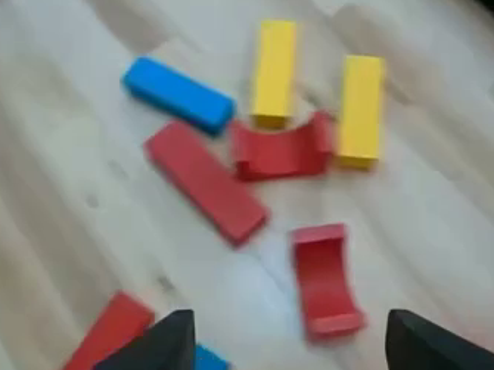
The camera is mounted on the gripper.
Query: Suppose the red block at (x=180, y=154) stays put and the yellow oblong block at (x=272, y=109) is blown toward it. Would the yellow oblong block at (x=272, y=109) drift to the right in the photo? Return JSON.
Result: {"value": "no"}
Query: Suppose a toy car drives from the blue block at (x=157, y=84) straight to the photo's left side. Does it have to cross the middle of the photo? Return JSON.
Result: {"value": "no"}
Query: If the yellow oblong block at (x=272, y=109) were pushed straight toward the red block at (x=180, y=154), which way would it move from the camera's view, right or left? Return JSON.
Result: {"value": "left"}
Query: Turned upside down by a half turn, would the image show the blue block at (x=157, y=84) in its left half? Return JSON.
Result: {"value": "no"}
